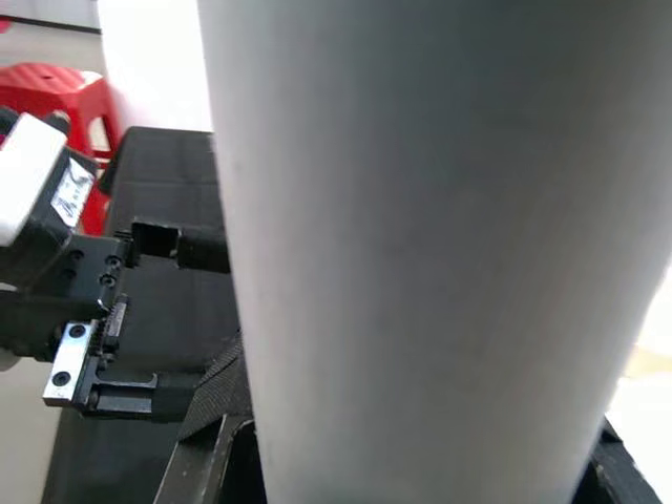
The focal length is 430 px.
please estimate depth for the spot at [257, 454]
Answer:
I'd estimate 0.065 meters.
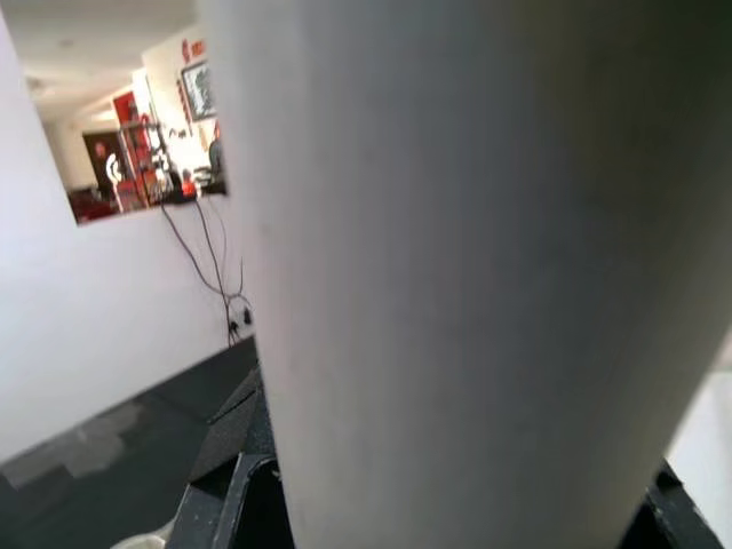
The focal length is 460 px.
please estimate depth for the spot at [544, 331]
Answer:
I'd estimate 0.045 meters.
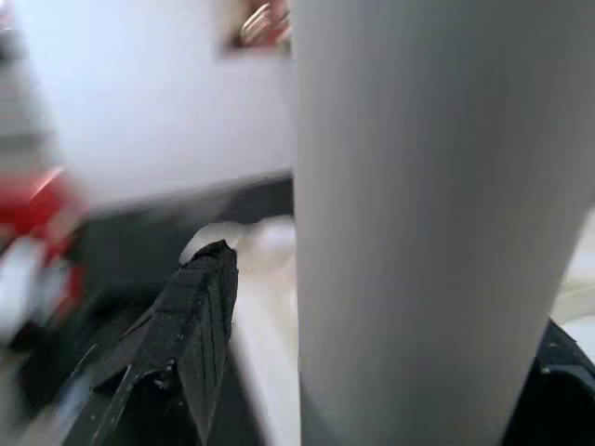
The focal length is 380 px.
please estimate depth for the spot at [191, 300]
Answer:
I'd estimate 0.072 meters.
